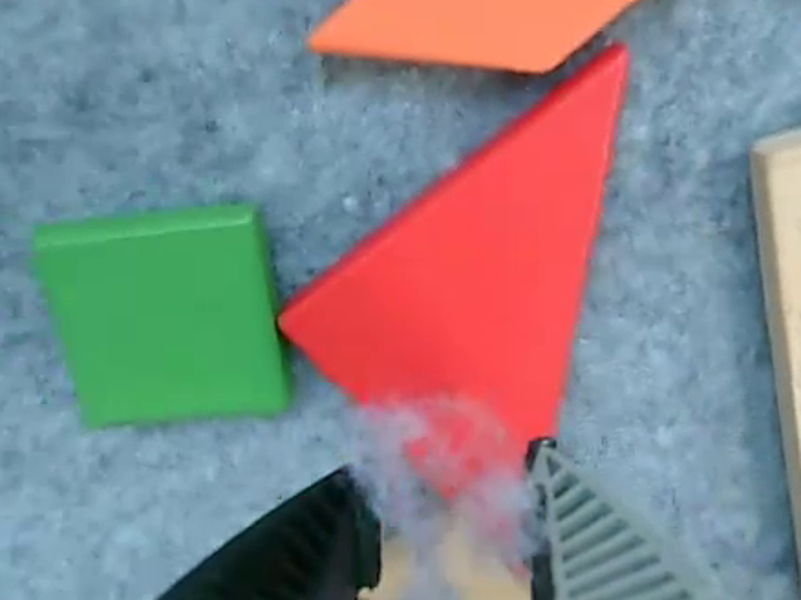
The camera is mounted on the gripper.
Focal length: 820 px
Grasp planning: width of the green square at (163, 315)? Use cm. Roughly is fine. 4 centimetres
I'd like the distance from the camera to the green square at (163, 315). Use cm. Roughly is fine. 13 centimetres
